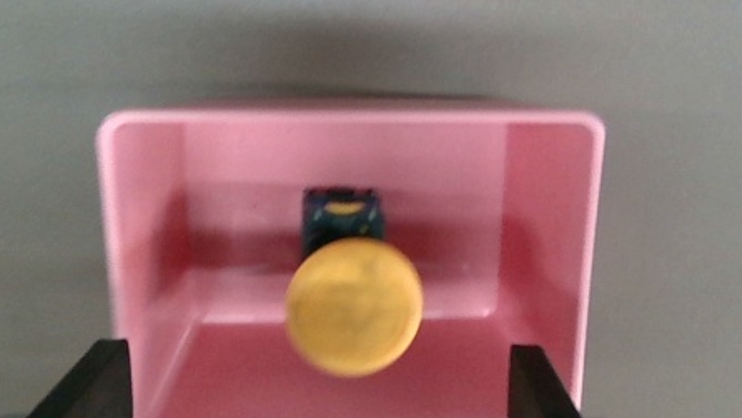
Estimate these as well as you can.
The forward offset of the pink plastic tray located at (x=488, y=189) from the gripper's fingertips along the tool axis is 10 centimeters.
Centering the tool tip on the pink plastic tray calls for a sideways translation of 6 centimeters to the right.
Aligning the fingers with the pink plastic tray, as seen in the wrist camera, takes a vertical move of 2 centimeters up.
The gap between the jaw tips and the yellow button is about 2 centimeters.
